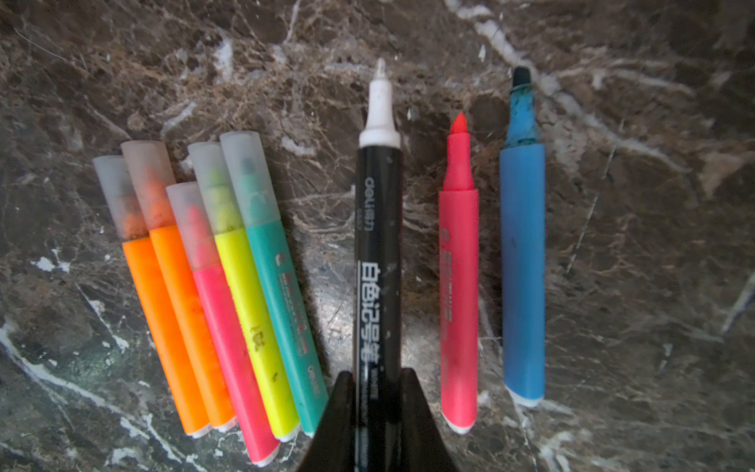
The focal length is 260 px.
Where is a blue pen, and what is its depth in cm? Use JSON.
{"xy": [523, 156], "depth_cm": 9.3}
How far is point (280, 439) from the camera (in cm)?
12.7
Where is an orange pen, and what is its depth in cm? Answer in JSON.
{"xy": [148, 161], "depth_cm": 11.4}
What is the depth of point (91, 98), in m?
0.12
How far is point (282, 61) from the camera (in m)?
0.11
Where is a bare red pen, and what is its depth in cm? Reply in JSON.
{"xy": [460, 197], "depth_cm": 9.8}
